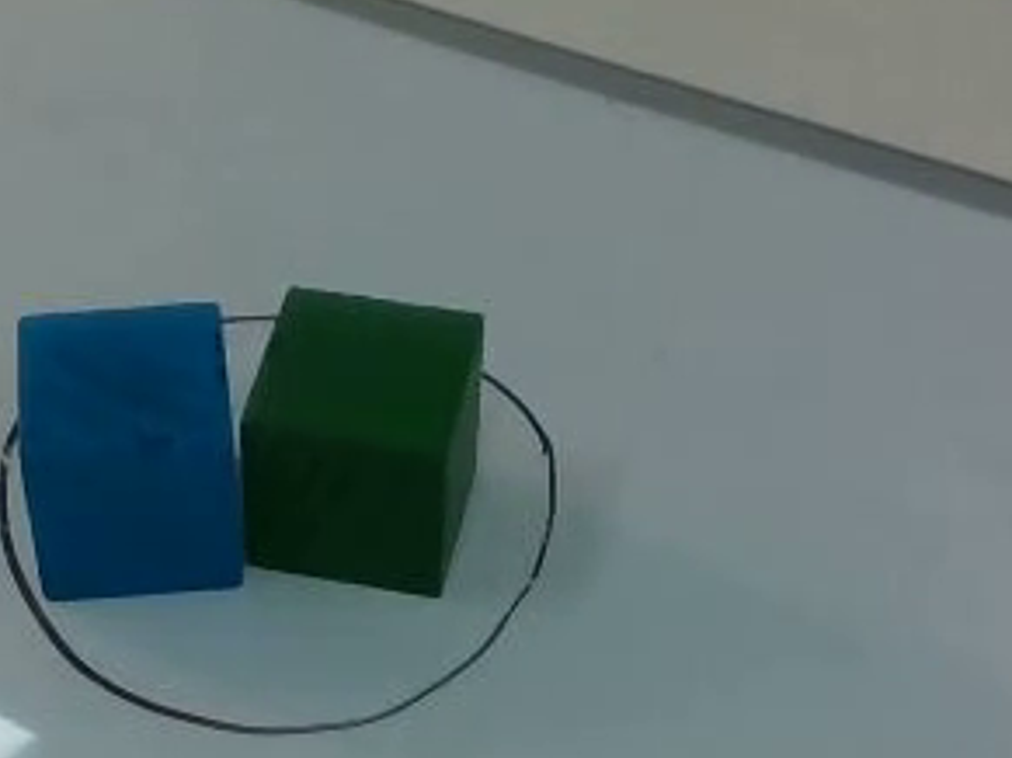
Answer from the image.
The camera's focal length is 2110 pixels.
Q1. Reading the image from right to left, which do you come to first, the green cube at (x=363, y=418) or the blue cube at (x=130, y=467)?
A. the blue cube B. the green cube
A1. B. the green cube

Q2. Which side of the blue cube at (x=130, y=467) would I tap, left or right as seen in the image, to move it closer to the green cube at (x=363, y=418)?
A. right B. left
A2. B. left

